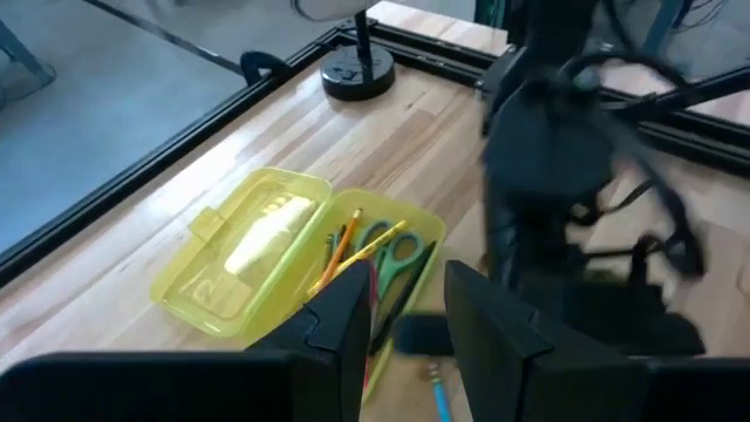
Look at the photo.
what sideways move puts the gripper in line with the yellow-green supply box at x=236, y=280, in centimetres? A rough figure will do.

Just about 17 cm left.

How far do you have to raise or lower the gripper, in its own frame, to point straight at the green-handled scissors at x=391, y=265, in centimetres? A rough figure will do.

The gripper should go 14 cm down.

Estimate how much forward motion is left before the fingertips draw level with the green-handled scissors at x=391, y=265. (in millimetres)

I'd say 281 mm.

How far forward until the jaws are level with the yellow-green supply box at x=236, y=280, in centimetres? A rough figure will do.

About 29 cm, forward only.

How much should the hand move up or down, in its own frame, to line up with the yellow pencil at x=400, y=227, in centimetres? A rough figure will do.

Shift 11 cm down.

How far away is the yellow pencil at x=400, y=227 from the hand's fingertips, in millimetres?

Distance is 343 mm.

